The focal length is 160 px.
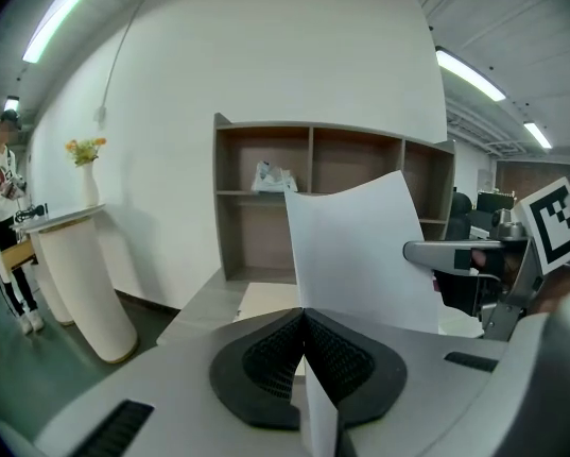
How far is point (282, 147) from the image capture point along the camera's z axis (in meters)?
0.58

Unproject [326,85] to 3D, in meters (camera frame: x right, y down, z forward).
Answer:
(0.150, -0.566, 0.493)

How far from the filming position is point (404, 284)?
0.15 meters

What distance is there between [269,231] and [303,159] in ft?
1.04

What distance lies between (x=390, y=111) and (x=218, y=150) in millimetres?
686

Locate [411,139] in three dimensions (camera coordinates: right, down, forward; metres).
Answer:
(0.416, -0.302, 0.400)

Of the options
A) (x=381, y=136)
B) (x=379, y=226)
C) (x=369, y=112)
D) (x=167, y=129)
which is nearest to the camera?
(x=379, y=226)

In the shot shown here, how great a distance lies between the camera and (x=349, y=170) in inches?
22.57

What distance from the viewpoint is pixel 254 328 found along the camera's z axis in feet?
0.26

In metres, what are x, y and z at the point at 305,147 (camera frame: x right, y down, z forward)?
(0.073, -0.311, 0.568)

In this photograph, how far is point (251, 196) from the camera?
0.62 m

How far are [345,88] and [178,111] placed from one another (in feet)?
2.38

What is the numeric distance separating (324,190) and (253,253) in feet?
1.33

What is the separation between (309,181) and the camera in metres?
0.48

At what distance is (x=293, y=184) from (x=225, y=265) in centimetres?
39.5

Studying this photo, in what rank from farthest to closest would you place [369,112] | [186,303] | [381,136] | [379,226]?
[186,303]
[369,112]
[381,136]
[379,226]

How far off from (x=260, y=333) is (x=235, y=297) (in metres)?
0.50

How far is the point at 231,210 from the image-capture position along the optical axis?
2.093 ft

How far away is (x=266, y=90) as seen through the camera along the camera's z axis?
0.52 metres

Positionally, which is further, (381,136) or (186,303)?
(186,303)

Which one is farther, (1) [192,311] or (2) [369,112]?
(2) [369,112]

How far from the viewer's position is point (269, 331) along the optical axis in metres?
0.08

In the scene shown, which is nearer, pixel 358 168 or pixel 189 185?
pixel 358 168
